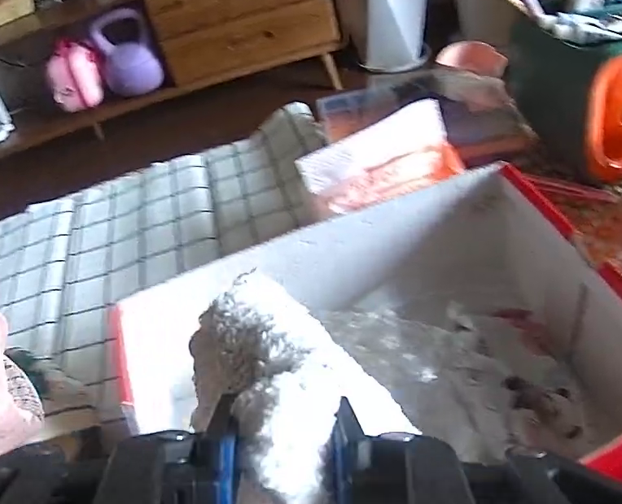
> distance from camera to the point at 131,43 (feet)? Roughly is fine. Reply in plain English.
Approximately 5 feet.
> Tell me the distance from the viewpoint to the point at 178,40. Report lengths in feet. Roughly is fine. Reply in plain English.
Roughly 5 feet from the viewpoint.
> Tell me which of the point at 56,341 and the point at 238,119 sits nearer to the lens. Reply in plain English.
Looks like the point at 56,341.
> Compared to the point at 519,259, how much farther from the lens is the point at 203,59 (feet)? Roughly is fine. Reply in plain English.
Looks like 4 feet.
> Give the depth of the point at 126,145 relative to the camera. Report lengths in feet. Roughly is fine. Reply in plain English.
That's 6 feet.
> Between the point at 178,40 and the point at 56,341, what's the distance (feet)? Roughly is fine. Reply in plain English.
Close to 4 feet.
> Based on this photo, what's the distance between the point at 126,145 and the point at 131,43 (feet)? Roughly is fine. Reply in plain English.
Looks like 1 foot.
